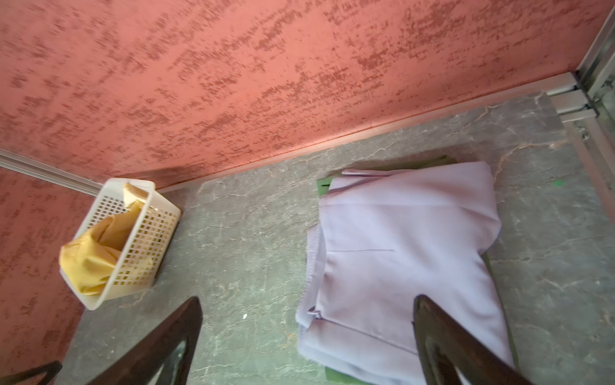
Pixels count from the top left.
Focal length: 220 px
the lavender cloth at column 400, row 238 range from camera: 238mm
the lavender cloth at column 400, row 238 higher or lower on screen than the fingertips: higher
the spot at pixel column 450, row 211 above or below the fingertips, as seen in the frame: above
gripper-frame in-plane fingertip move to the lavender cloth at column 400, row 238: right by 105mm, then down by 65mm
